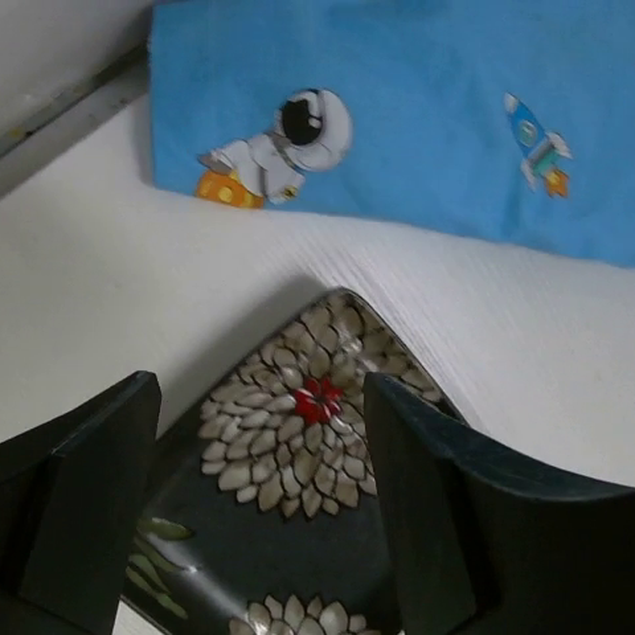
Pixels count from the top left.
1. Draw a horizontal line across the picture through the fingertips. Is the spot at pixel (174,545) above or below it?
The spot at pixel (174,545) appears below the fingertips in the picture.
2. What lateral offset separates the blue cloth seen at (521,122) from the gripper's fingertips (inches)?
4.8 in right to line up with the blue cloth seen at (521,122).
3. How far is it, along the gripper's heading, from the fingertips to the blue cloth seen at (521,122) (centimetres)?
Around 14.6 cm to go.
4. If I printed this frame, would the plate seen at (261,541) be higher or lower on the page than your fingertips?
In the frame, the plate seen at (261,541) appears lower than the fingertips.
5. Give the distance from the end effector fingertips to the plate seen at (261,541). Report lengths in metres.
Around 0.176 m to the plate seen at (261,541).
